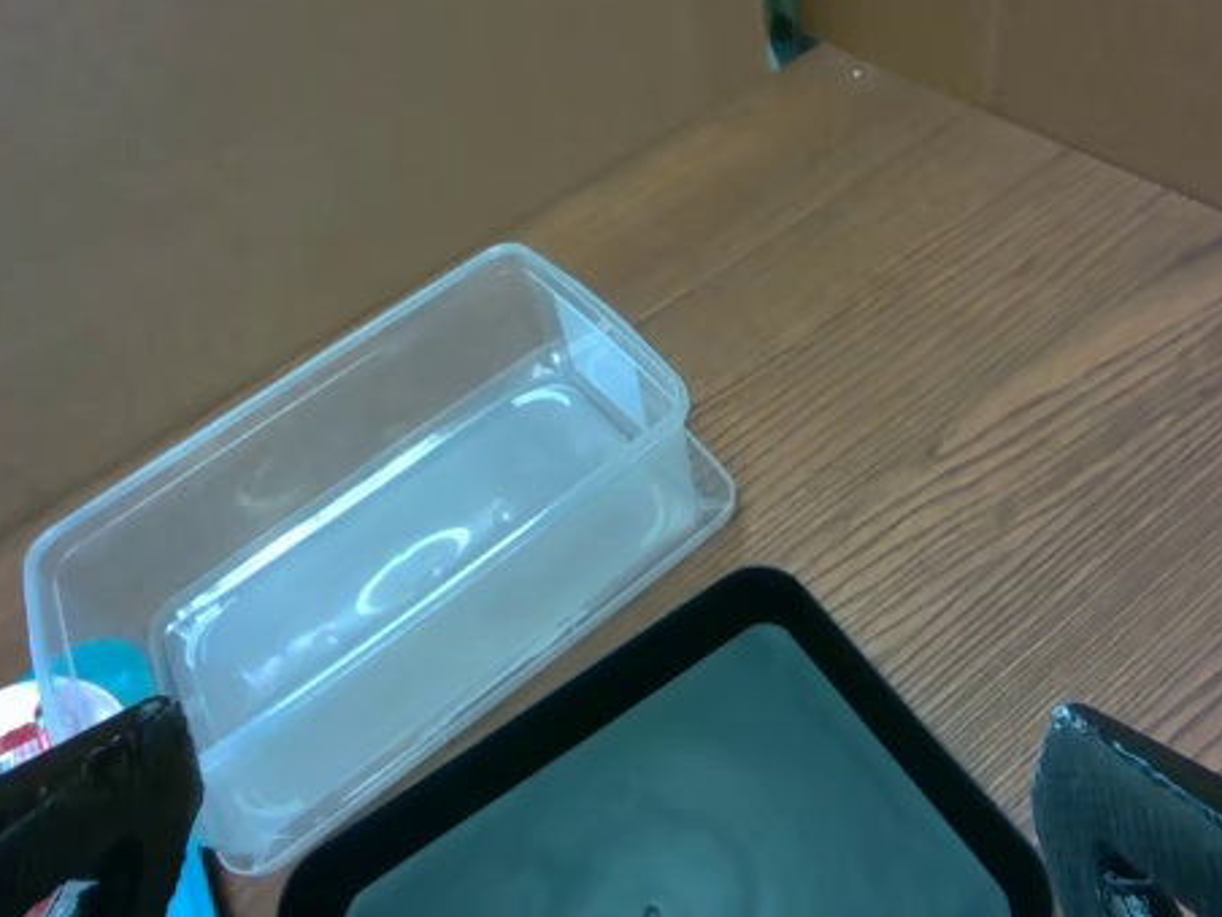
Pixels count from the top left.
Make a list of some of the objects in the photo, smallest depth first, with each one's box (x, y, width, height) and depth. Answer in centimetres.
1. black tray: [281, 568, 771, 349], 41.5 cm
2. clear plastic container: [24, 246, 709, 628], 52.4 cm

